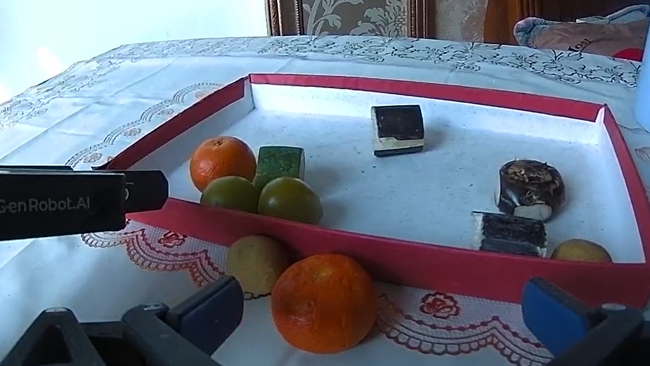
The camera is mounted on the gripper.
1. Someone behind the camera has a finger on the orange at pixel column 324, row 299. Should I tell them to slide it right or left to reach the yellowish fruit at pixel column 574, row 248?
right
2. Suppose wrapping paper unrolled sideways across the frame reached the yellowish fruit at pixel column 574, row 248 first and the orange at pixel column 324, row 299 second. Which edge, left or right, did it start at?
right
